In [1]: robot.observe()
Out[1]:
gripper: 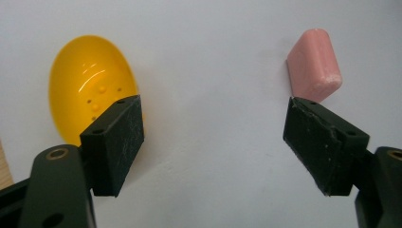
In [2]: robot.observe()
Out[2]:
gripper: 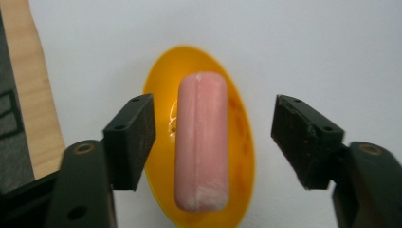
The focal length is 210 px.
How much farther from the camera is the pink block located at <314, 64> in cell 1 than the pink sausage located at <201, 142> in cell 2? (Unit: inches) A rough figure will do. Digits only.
4
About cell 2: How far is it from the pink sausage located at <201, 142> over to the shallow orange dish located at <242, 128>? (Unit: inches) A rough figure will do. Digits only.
2
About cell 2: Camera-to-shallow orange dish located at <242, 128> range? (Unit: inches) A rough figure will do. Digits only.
6
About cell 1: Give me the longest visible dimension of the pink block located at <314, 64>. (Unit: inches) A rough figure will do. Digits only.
3
